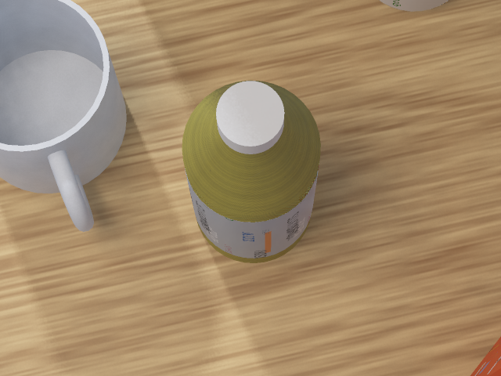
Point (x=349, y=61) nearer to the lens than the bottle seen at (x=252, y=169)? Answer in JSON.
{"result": false}
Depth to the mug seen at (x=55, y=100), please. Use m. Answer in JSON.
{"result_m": 0.788}
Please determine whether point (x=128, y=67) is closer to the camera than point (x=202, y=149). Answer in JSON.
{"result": false}
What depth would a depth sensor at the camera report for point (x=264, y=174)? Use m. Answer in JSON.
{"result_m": 0.630}
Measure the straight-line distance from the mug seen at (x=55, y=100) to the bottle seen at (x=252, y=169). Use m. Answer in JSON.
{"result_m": 0.201}
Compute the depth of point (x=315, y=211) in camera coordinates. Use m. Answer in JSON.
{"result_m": 0.775}
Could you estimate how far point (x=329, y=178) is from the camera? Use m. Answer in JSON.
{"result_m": 0.779}
